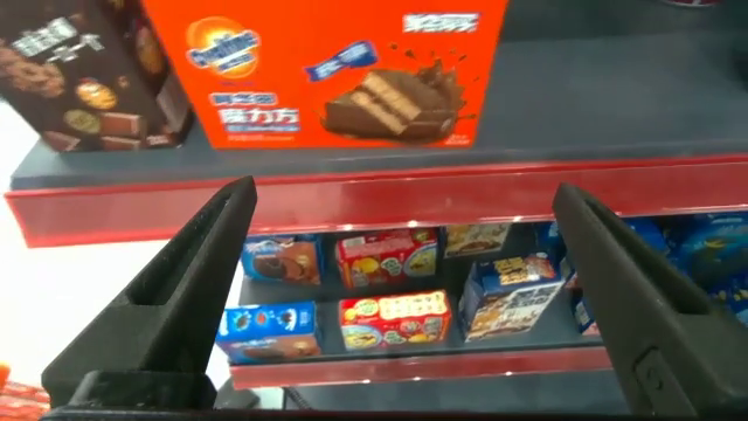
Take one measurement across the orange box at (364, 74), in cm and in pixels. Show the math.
Physical span ~ 15.6 cm
Endpoints: (178, 74), (489, 74)
Span in pixels = 489 - 178 = 311 px
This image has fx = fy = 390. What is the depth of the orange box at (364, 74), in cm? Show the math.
Depth = focal length * physical span / span in pixels = 390 * 15.6 / 311 = 19.6 cm
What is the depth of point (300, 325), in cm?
44.7
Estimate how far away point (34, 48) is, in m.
0.173
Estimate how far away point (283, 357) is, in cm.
48.1
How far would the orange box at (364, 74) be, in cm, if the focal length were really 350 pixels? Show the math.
Depth = focal length * physical span / span in pixels = 350 * 15.6 / 311 = 17.6 cm
